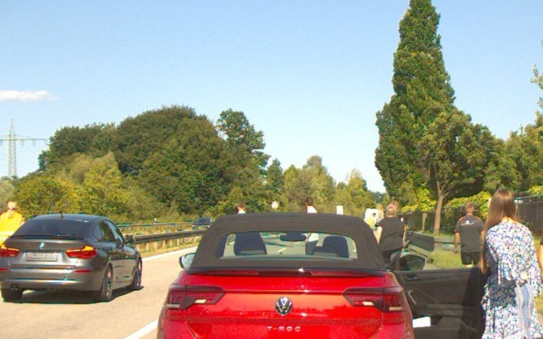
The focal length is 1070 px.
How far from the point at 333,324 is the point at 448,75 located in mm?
59939

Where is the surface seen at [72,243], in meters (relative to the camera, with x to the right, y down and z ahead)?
(-3.33, 1.18, 18.03)

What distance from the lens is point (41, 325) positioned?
1471 cm

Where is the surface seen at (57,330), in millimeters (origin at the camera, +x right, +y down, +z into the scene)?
(-2820, 2023, 14165)

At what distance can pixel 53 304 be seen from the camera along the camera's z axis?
59.2ft

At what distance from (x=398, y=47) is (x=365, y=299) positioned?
196 ft

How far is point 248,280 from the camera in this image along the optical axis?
6905 mm

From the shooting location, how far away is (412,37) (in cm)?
6466

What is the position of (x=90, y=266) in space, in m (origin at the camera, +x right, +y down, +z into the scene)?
(-3.03, 1.55, 18.01)

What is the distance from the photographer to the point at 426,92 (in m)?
63.6

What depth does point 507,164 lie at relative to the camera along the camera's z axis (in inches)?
2024

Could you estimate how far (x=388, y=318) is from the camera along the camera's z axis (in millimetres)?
6814

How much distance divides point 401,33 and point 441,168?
1327 centimetres

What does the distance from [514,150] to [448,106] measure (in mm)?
13184

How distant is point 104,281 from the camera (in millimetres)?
18209

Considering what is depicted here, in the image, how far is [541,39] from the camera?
43460 millimetres

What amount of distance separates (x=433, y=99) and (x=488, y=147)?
1166cm
